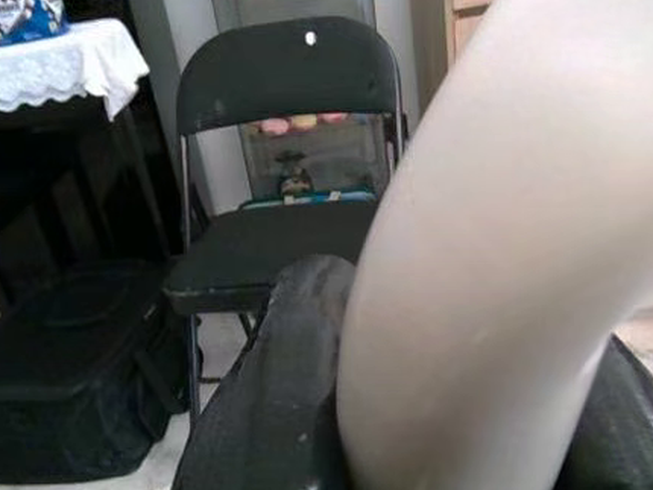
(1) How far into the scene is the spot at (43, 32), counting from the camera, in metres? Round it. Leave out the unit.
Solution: 1.20
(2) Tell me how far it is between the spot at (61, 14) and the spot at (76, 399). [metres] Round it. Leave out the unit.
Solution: 0.78
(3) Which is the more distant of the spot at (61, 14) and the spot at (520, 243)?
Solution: spot at (61, 14)
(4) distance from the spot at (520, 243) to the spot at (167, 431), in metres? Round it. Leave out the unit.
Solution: 1.21
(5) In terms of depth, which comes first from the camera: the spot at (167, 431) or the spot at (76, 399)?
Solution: spot at (76, 399)
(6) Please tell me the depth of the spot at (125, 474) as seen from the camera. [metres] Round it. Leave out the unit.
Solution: 1.07
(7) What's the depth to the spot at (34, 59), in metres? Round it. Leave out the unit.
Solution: 1.16
